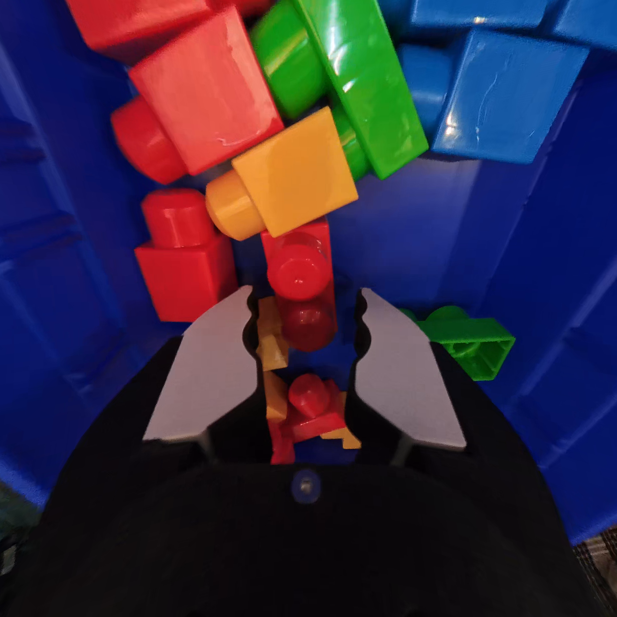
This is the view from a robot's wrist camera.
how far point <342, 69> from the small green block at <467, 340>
0.125 m
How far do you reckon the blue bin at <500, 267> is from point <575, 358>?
0.057 m
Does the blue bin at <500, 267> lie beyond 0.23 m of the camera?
no
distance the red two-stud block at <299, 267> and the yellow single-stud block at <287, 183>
0.031 m
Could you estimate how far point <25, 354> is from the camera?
0.074 m
